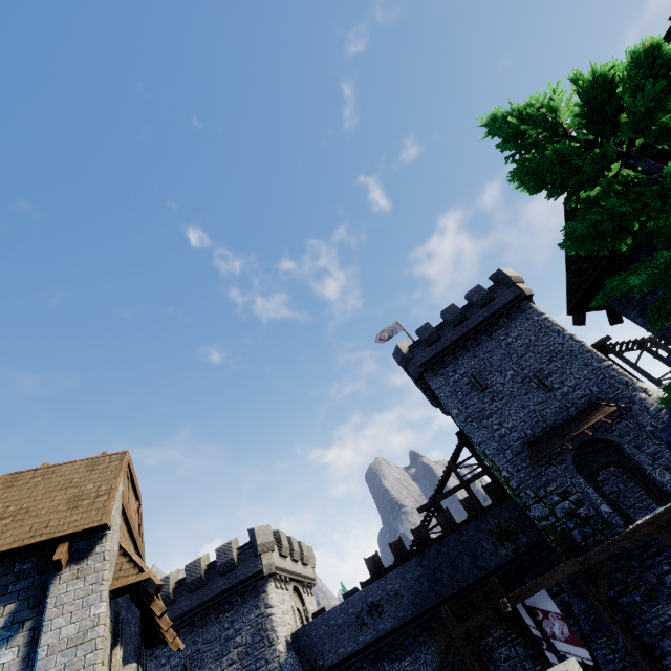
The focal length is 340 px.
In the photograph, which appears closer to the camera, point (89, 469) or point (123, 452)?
point (89, 469)

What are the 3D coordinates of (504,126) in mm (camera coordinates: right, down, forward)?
(3765, -4651, 7461)

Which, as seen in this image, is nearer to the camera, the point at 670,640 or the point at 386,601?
the point at 670,640

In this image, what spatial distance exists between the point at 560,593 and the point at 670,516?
814 centimetres

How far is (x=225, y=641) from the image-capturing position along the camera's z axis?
2234 centimetres

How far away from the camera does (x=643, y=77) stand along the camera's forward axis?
5.17 m

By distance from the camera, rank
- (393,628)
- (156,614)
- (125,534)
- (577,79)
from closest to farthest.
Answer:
(577,79) < (156,614) < (125,534) < (393,628)

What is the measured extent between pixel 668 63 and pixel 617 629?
64.0ft

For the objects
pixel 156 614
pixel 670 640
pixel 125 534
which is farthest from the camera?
pixel 670 640

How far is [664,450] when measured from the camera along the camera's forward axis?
17844 mm

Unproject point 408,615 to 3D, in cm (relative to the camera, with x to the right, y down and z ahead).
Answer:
(451, 1737, 2078)

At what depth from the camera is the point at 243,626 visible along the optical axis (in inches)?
889

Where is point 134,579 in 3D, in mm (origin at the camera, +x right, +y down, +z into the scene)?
(-4287, 5205, 7164)

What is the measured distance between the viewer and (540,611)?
603 inches

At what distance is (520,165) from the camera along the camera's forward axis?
7.48m

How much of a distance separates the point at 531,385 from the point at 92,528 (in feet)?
78.7

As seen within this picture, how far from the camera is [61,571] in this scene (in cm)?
682

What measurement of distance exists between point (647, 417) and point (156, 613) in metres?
24.2

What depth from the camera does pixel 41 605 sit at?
654cm

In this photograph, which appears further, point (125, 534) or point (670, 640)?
point (670, 640)

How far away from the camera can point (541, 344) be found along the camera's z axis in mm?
23562

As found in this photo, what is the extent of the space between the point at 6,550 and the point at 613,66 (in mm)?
14683

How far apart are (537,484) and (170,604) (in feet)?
86.3
